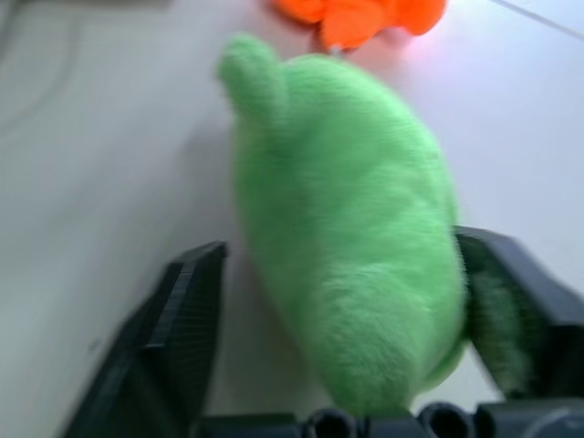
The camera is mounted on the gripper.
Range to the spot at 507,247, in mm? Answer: 78 mm.
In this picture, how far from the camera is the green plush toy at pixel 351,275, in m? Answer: 0.071 m.
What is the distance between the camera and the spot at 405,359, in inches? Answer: 2.5 in.
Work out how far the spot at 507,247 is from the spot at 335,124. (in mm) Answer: 48 mm.
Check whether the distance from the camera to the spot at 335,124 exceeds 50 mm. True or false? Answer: True.
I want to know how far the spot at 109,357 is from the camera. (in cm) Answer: 6.2 cm.
